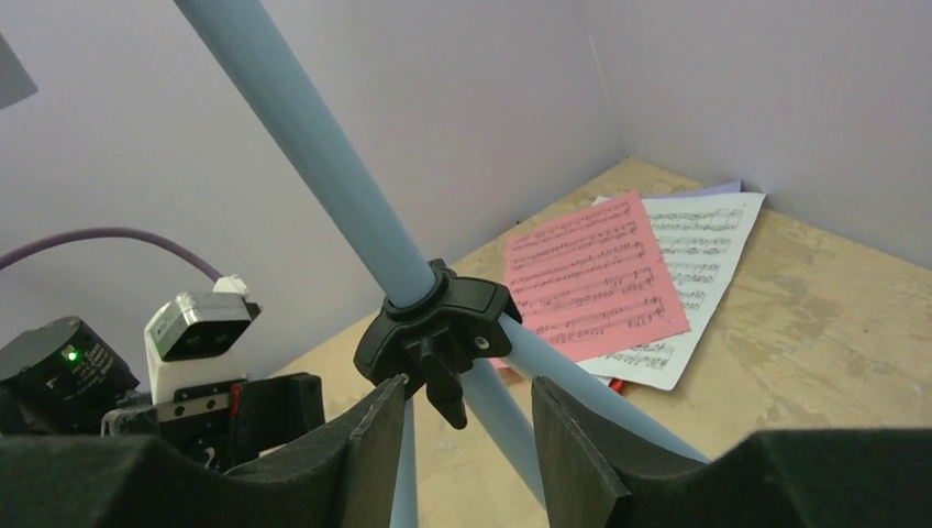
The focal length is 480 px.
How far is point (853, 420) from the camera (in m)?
0.342
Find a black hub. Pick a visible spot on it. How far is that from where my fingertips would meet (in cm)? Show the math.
Where the fingertips would meet: at (466, 387), depth ≈ 14.6 cm
Black hub: at (440, 325), depth ≈ 16.6 cm
Forward = object depth - fingertip depth = 16.6 - 14.6 = 2.0 cm
Right of the fingertips ≈ -1.0 cm
Down from the fingertips ≈ -1.7 cm
Distance = √(forward² + right² + down²) = √(2.0² + (-1.0)² + (-1.7)²) = 2.8 cm
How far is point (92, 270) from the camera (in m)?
0.643
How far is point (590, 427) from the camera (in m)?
0.093
